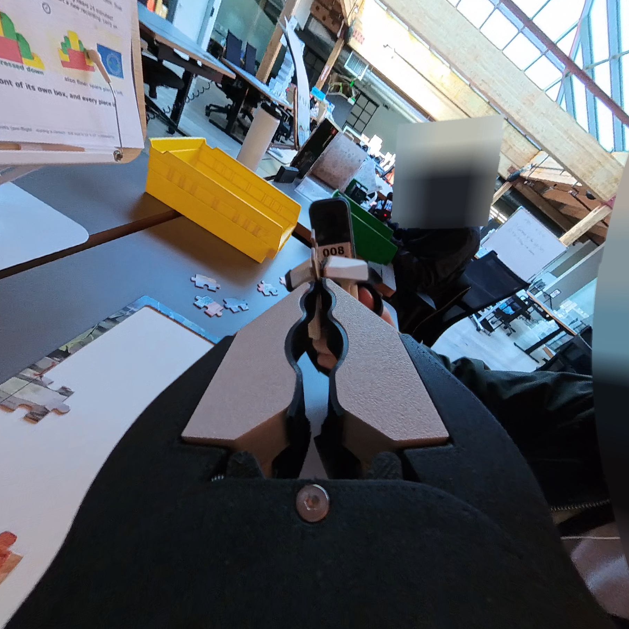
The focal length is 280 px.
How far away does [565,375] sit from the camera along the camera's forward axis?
401 millimetres

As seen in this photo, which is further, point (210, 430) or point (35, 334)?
point (35, 334)

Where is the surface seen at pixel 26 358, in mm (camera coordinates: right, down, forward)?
(-265, 40, 267)

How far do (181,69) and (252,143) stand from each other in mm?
4099

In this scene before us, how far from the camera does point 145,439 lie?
0.07 m

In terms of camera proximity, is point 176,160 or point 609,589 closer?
point 609,589

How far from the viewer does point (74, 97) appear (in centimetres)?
27.9

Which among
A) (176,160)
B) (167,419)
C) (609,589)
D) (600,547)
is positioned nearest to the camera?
(167,419)

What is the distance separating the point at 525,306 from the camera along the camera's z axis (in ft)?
15.14

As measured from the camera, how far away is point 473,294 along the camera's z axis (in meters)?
1.39

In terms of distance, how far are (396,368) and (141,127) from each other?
45.9 cm

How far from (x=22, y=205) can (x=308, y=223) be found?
2.237 ft

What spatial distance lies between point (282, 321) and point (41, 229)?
1.456ft

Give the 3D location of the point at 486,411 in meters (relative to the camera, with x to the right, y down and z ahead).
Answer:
(0.044, 0.024, 0.070)

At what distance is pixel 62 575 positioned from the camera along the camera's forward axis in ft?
0.16

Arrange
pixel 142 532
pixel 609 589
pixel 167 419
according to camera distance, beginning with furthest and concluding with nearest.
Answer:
pixel 609 589 → pixel 167 419 → pixel 142 532

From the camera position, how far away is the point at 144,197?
0.55 m

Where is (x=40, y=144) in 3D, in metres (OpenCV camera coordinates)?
(-0.253, -0.158, 0.262)

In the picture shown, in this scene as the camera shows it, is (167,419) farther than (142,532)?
Yes

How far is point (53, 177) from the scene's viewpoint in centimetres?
45.0

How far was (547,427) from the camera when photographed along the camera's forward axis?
37.2 cm

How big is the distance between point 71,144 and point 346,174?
1.50 metres

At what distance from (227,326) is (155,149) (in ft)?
1.18
